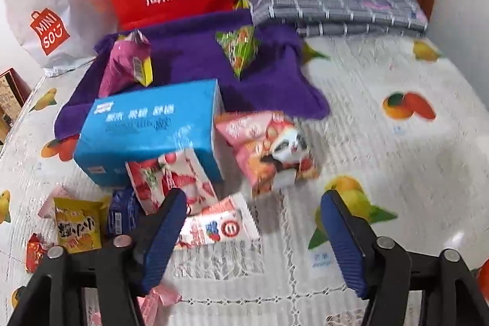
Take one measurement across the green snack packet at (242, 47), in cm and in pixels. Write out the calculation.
Real size ≈ 4.6 cm
Endpoints: (226, 56), (257, 40)
Size in the image = √((257 − 226)² + (56 − 40)²) = 35 px
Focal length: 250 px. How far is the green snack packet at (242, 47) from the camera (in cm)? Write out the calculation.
Distance = focal length × real size / size in the image = 250 × 4.6 / 35 = 32.9 cm
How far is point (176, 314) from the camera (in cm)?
15.3
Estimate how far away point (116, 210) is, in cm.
20.2
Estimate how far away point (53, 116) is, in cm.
33.0
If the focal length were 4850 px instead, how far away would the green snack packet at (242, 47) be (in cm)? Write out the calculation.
Distance = focal length × real size / size in the image = 4850 × 4.6 / 35 = 637.4 cm
